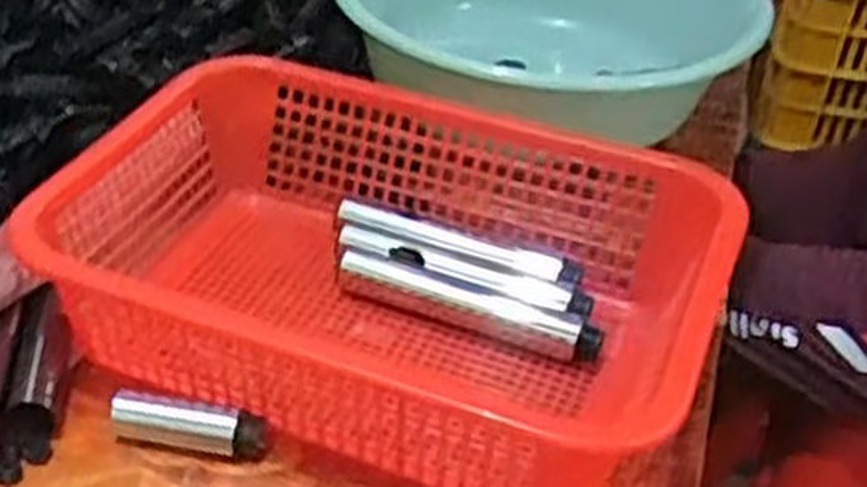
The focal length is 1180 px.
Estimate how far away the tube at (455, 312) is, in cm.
66.5
